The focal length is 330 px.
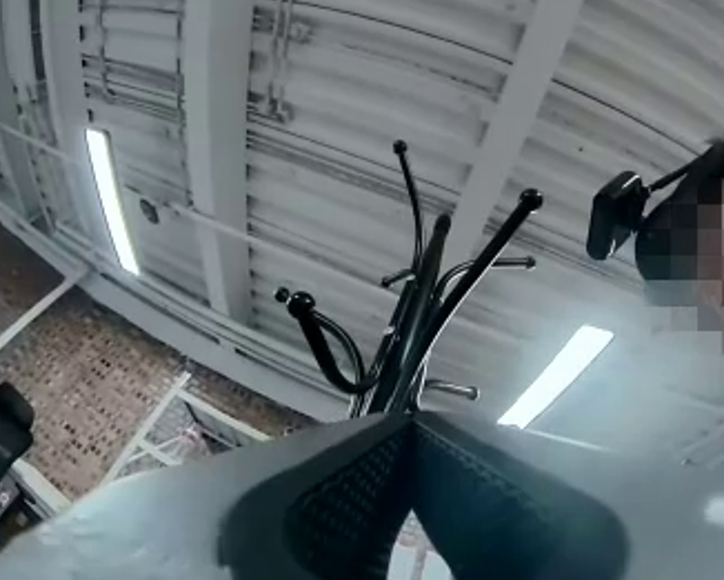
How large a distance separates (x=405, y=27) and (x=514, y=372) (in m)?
2.580

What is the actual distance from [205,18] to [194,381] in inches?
111.14

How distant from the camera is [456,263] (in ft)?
5.932

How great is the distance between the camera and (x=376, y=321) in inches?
109.14

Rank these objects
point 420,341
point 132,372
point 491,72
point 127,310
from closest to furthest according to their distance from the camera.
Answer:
point 420,341
point 491,72
point 132,372
point 127,310

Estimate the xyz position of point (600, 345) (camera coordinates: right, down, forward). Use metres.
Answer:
(1.137, 0.301, 1.381)

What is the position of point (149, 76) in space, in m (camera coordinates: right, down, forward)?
(-1.618, -1.497, 1.998)

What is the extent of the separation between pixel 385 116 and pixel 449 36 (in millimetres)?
544

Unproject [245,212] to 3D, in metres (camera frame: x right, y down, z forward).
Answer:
(-0.905, -0.579, 2.492)

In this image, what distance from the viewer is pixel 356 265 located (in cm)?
246.7

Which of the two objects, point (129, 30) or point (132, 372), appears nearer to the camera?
point (129, 30)

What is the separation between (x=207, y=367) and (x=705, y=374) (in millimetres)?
4337

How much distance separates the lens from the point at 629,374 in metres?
2.165

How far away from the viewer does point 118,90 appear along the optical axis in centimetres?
217.2

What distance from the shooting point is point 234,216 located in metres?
2.379

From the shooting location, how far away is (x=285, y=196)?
2289 mm

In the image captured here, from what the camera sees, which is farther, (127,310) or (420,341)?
(127,310)

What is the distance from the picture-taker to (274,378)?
10.323 feet

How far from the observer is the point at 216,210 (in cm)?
215.6

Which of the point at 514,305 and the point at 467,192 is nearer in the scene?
the point at 467,192

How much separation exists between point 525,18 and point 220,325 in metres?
3.165

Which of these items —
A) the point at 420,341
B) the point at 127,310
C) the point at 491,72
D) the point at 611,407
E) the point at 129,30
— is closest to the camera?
the point at 420,341

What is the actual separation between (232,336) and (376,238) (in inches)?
66.01
